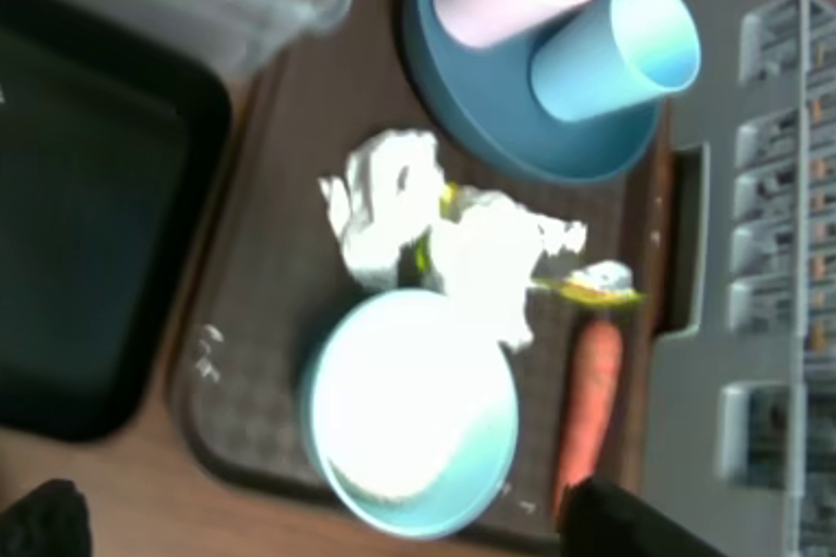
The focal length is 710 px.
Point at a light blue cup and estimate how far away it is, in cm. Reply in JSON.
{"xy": [623, 57], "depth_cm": 40.8}
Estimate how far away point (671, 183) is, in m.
0.539
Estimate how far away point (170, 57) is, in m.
0.343
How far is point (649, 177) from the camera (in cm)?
52.5
